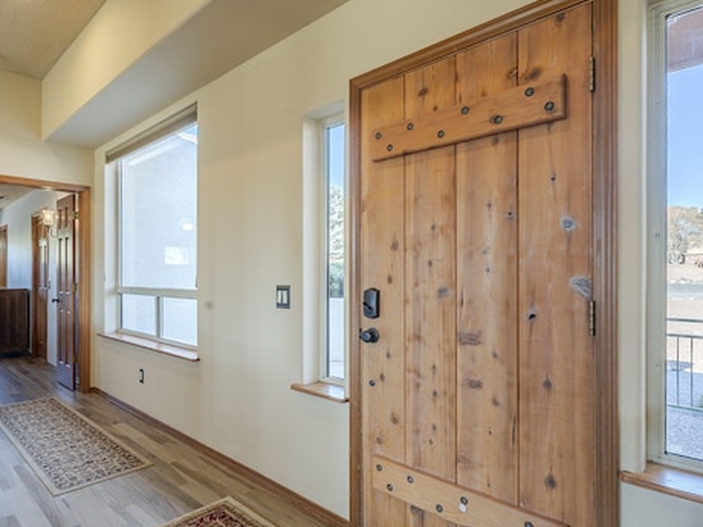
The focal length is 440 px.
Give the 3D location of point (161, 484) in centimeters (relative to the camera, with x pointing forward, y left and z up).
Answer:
(242, 110, -127)

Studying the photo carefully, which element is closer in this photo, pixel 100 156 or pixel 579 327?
pixel 579 327

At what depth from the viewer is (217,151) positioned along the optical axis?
9.18 feet

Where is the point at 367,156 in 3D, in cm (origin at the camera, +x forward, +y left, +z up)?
(199, -6, 48)

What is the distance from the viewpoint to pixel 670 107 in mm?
1434

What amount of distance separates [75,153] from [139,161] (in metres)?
0.72

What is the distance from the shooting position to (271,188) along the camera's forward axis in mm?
2427

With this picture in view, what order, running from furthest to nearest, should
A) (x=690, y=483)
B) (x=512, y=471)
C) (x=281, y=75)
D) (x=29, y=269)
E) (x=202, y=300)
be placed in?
(x=29, y=269)
(x=202, y=300)
(x=281, y=75)
(x=512, y=471)
(x=690, y=483)

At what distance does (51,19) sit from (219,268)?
2240 mm

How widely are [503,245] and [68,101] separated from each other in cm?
361

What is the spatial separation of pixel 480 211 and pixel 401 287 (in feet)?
1.49

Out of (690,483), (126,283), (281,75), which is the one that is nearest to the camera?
(690,483)

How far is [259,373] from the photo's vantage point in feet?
8.17

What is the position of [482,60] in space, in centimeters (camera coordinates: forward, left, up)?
(165, -47, 74)

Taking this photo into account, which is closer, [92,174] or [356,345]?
[356,345]

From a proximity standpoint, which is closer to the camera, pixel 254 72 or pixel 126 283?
pixel 254 72

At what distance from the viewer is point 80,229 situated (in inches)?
168

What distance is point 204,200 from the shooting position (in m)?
2.90

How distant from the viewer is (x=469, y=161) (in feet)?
5.48

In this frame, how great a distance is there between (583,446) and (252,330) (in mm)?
1734

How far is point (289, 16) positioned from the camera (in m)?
2.14

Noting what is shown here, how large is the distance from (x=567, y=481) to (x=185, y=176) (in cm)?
321

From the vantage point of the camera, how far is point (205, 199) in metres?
2.89
